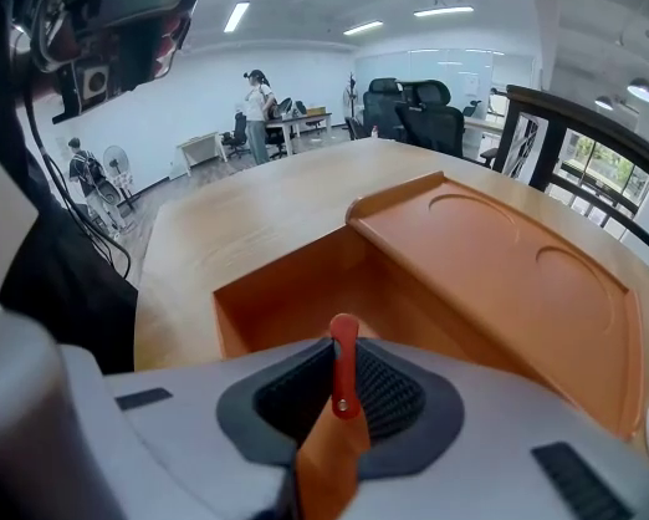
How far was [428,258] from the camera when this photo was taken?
0.123 metres

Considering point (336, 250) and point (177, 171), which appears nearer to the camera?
point (336, 250)

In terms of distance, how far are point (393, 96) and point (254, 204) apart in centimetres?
220.9

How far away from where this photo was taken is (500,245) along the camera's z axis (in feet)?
0.381

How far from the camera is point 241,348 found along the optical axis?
0.128 meters

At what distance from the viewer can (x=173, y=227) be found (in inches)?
13.35

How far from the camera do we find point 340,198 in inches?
13.06

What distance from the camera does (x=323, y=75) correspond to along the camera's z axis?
3.870m

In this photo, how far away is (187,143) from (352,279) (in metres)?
4.917

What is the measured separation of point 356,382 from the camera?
3.85 inches

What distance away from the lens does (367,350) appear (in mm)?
89

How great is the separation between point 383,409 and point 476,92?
5.537 m

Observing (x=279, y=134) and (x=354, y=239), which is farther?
(x=279, y=134)

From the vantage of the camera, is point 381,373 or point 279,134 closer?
point 381,373

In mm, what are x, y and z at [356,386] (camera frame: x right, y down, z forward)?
(17, 73, 98)

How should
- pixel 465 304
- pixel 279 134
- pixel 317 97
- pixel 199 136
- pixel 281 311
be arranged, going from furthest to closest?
pixel 317 97, pixel 199 136, pixel 279 134, pixel 281 311, pixel 465 304

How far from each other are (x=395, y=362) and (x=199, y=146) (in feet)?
17.036

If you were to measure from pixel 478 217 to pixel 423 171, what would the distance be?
0.333 meters

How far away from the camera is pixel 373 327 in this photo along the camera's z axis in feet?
0.510

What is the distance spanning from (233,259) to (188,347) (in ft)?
0.406

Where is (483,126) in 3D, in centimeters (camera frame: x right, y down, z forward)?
(162.6, -137.9, 126.8)

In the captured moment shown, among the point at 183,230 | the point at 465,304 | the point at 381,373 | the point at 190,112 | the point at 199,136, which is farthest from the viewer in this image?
the point at 199,136

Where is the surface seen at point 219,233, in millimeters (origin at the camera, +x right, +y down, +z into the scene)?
(-178, -43, 297)
